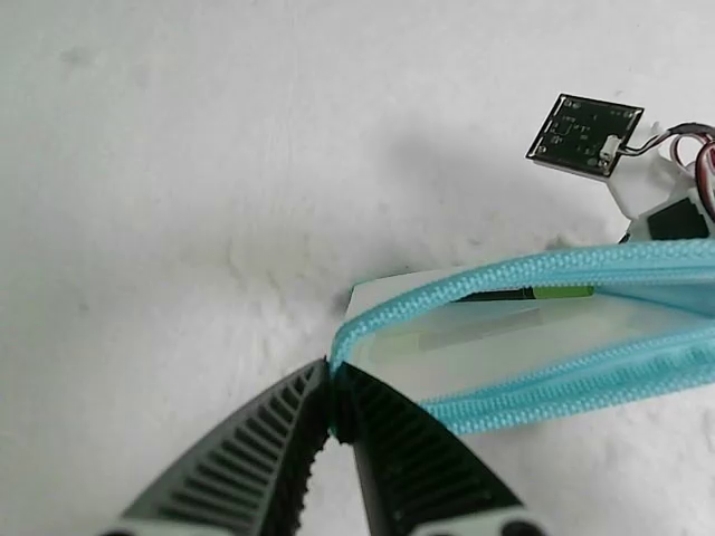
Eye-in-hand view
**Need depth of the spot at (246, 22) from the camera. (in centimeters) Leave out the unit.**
32.5

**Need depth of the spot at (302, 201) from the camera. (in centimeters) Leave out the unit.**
31.4

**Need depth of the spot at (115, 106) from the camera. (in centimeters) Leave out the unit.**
31.8

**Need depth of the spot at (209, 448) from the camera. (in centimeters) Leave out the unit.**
9.5

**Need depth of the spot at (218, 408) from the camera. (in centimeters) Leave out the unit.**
29.9

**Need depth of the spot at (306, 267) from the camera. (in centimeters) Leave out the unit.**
31.0

